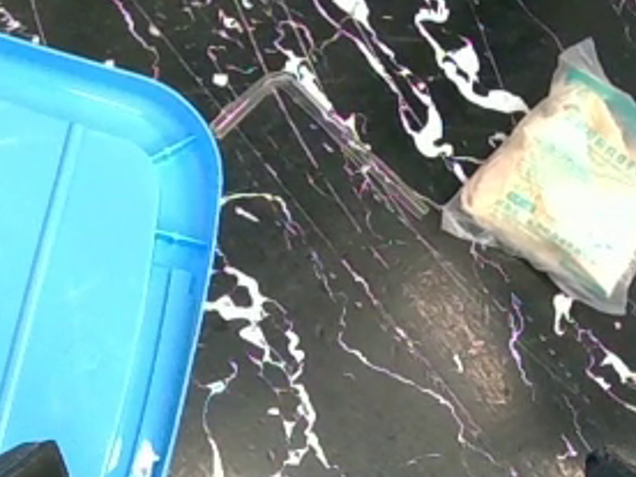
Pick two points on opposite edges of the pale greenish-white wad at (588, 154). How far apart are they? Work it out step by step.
Physical span ≈ 9.2 cm
Edges: (531, 265), (621, 91)
Apparent span = sqrt((621 - 531)^2 + (265 - 91)^2) = 196 px
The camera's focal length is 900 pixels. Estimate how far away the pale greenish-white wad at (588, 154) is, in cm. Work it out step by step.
Depth = focal length * physical span / apparent span = 900 * 9.2 / 196 = 42.2 cm
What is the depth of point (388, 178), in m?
0.413
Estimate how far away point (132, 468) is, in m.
0.346
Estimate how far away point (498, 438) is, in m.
0.399
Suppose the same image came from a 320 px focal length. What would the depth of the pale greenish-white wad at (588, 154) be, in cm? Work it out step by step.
Depth = focal length * physical span / apparent span = 320 * 9.2 / 196 = 15.0 cm
